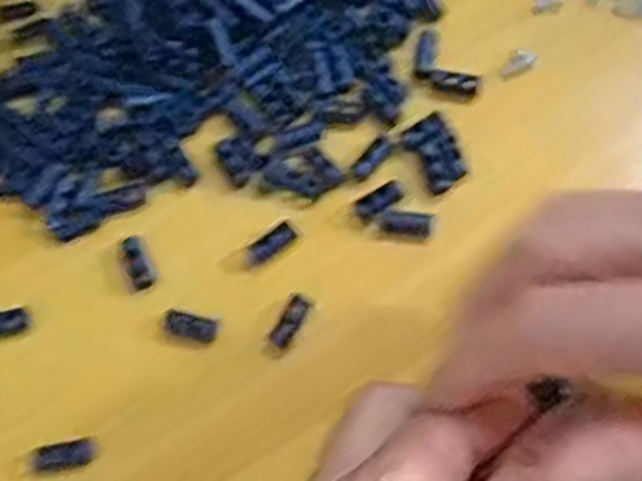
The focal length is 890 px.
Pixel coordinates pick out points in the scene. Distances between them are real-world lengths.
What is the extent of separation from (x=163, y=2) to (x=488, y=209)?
0.481ft

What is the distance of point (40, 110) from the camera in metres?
0.34

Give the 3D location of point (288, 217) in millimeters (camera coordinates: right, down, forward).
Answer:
(-11, -8, 314)

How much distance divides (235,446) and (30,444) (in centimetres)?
6.5

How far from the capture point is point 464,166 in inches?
12.32

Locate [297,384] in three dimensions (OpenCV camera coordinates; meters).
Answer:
(-0.007, 0.048, 0.299)

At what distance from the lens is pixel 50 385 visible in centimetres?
30.4

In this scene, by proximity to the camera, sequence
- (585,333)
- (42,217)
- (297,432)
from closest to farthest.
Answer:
(585,333)
(297,432)
(42,217)

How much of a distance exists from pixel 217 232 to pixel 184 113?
48 millimetres

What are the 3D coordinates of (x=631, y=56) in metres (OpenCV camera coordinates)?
(0.117, -0.070, 0.324)

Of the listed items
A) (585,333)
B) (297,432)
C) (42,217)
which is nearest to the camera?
(585,333)

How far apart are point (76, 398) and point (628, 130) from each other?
0.704 ft

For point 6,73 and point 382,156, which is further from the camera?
point 6,73

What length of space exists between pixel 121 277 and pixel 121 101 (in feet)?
0.22

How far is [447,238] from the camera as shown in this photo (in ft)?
1.00

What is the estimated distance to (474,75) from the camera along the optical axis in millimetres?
324

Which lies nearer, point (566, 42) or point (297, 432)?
point (297, 432)

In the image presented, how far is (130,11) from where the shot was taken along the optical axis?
1.132ft

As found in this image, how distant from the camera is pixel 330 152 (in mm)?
320

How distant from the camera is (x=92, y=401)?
302mm

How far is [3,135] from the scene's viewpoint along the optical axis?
338 mm

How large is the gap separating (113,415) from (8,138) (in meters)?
0.11
